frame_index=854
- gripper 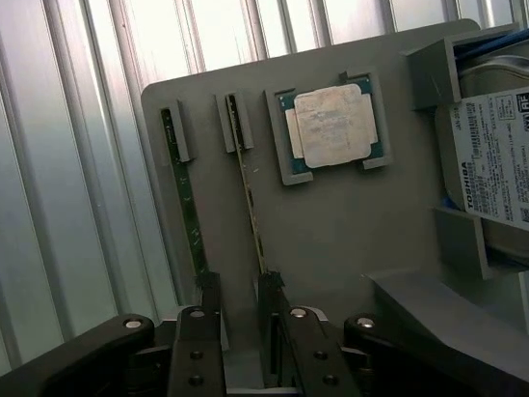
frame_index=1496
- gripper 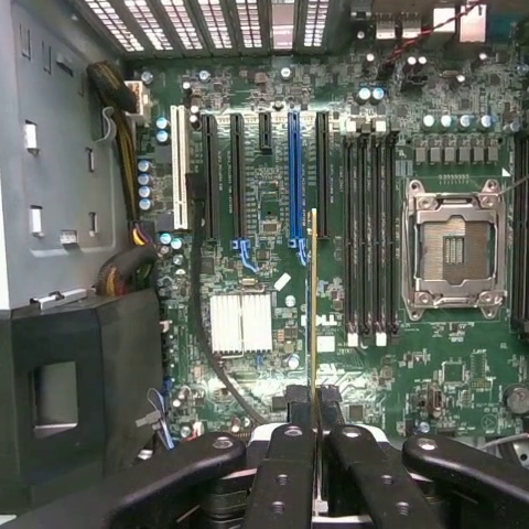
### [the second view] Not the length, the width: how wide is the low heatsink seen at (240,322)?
That'd be about 4.4 centimeters.

